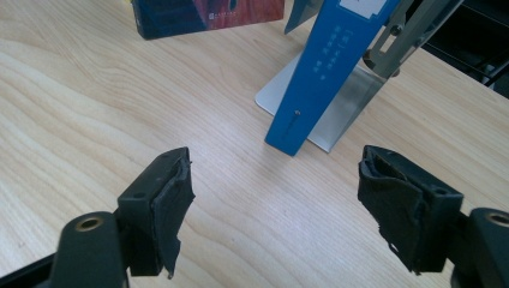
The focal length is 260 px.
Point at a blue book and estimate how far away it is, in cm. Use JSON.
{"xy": [351, 19], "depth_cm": 11.9}
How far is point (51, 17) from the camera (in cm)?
24.2
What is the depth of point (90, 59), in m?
0.226
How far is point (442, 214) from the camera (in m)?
0.066
